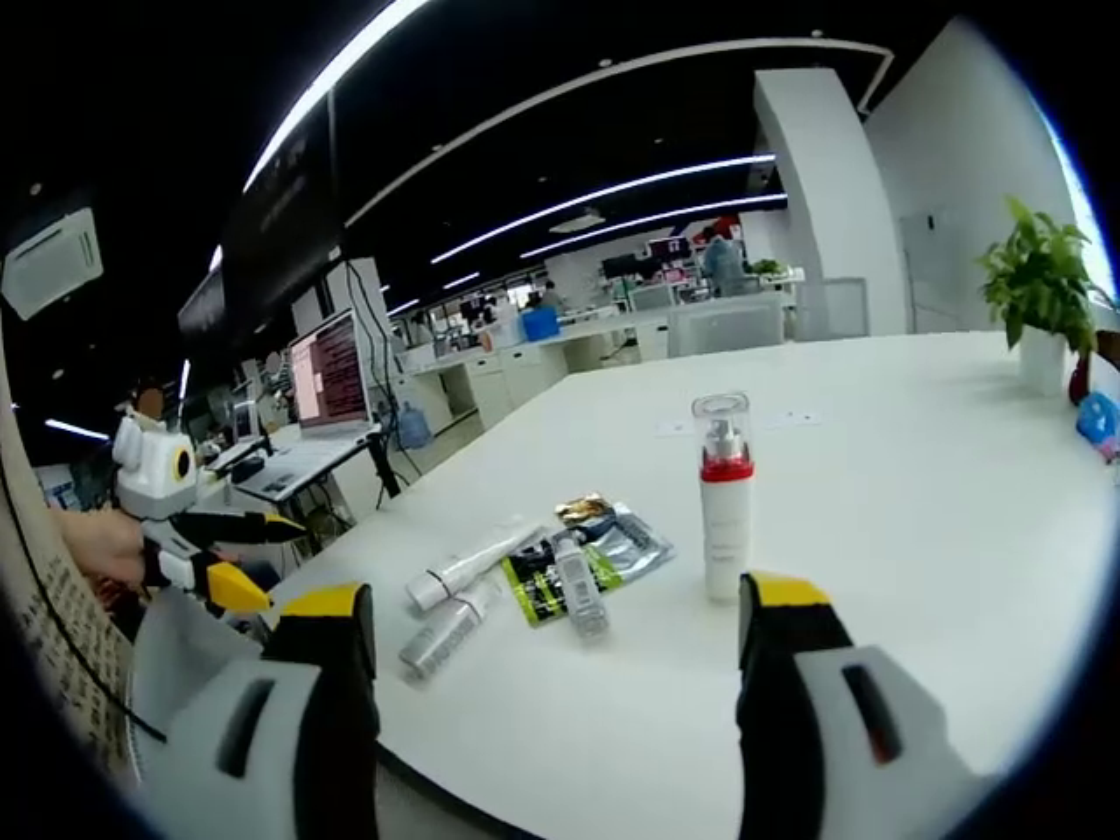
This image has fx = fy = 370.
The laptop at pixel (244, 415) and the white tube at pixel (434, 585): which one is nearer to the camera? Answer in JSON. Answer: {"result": "white tube"}
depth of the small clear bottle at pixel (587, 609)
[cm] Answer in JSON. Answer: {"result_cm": 25.8}
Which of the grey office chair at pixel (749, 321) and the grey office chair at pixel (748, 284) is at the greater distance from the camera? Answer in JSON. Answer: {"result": "grey office chair at pixel (748, 284)"}
